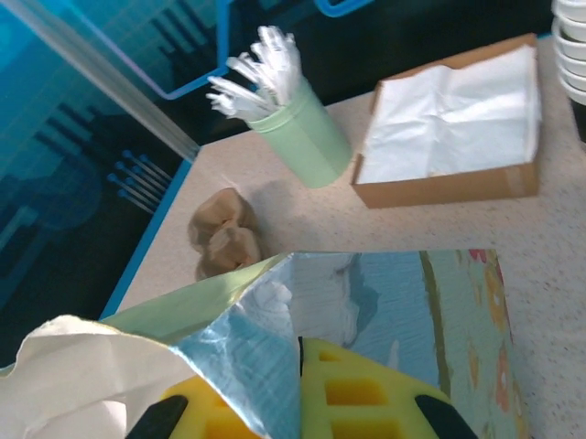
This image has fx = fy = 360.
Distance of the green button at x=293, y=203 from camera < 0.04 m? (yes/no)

The camera can't see the green button from here.

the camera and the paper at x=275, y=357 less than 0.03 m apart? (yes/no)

no

